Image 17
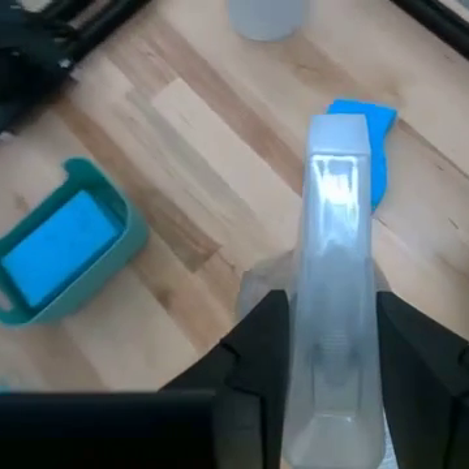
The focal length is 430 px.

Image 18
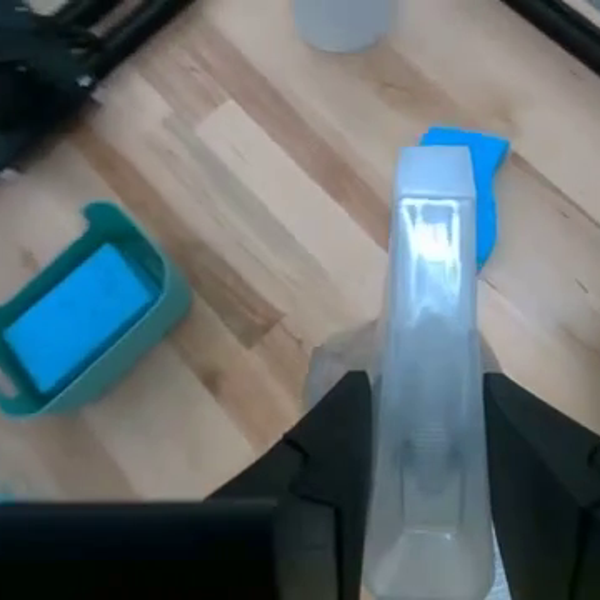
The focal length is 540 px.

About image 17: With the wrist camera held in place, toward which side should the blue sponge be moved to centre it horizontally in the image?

right

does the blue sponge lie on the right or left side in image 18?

left

